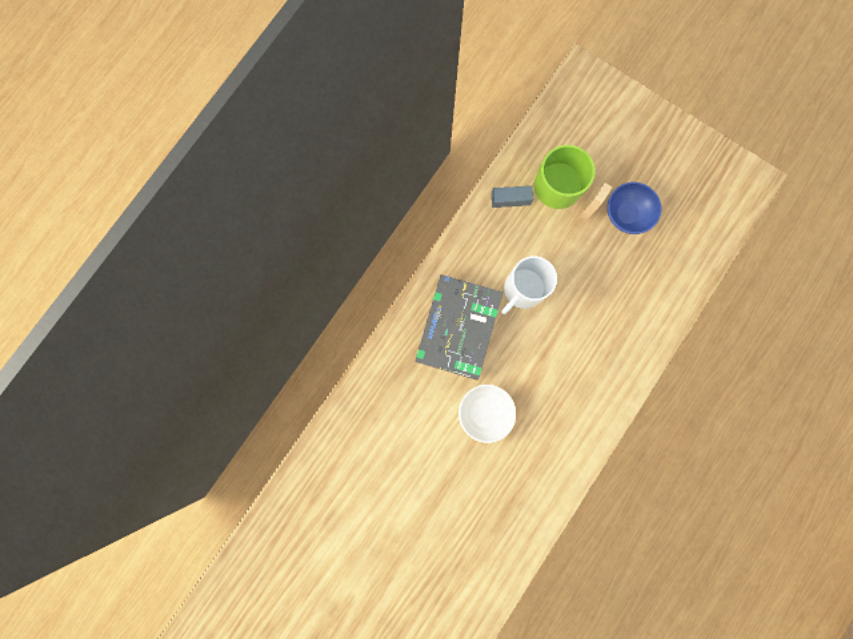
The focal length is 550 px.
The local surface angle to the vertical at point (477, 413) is 88 degrees.
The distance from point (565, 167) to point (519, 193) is 127 millimetres.
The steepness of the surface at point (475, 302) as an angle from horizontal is 0 degrees.
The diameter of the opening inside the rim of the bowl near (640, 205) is 100 millimetres.
